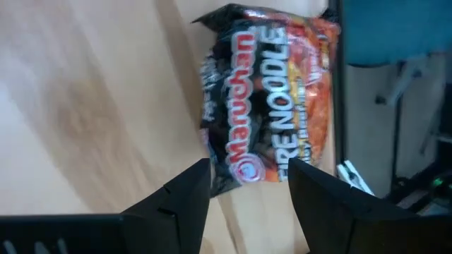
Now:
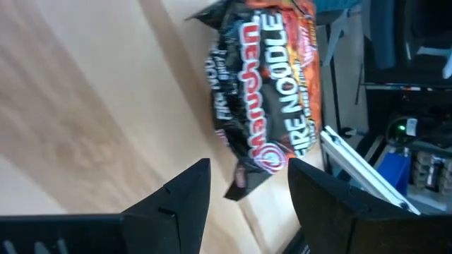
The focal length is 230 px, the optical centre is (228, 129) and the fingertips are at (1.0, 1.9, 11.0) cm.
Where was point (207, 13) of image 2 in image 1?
[209, 17]
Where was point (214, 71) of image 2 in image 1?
[206, 72]
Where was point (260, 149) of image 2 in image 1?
[238, 157]
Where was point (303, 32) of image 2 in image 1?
[311, 51]
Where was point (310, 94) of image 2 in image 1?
[309, 116]
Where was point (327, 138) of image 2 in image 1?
[344, 174]
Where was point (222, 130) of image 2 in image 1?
[206, 131]
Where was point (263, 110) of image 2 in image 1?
[249, 119]
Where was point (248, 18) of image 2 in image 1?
[244, 27]
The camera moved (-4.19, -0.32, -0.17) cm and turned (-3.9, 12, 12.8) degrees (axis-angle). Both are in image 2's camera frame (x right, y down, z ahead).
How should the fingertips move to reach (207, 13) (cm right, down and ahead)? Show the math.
Same point in image 1: (209, 17)
Lens distortion: small
Corrected for the turn = (209, 17) rotated by (3.9, -12, -12.8) degrees = (129, 4)
Parallax in x = 129 - 207 = -78 px
Pixels from centre = 129 - 228 = -99 px
Depth = (focal length * move right - pixels from centre * move ahead) / parallax = (230 * (-4.19) - (-99) * (-0.17)) / (-78) = (-963.7 - 16.83) / (-78) = -980.53 / (-78) = 12.6 cm
Right of the camera = (x - centre x) * depth / focal length = (207 - 228) * 12.6 / 230 = -1.2 cm
Down from the camera = (y - centre y) * depth / focal length = (13 - 129) * 12.6 / 230 = -6.4 cm
Offset = (right, down, depth) - fingertips = (-1.2, -6.4, 12.6) - (1.0, 1.9, 11.0) = (-2.2, -8.3, 1.6) cm
Is that point where the fingertips would close? no
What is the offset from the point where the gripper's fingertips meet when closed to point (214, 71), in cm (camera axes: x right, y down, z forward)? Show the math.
Same point in image 1: (206, 72)
Lens distortion: small
Corrected for the turn = (206, 72) rotated by (3.9, -12, -12.8) degrees = (140, 64)
Parallax in x = 140 - 214 = -74 px
Pixels from centre = 140 - 228 = -88 px
Depth = (focal length * move right - pixels from centre * move ahead) / parallax = (230 * (-4.19) - (-88) * (-0.17)) / (-74) = (-963.7 - 14.96) / (-74) = -978.66 / (-74) = 13.2 cm
Right of the camera = (x - centre x) * depth / focal length = (214 - 228) * 13.2 / 230 = -0.8 cm
Down from the camera = (y - centre y) * depth / focal length = (71 - 129) * 13.2 / 230 = -3.3 cm
Offset = (right, down, depth) - fingertips = (-0.8, -3.3, 13.2) - (1.0, 1.9, 11.0) = (-1.8, -5.2, 2.2) cm
Is that point where the fingertips would close? no
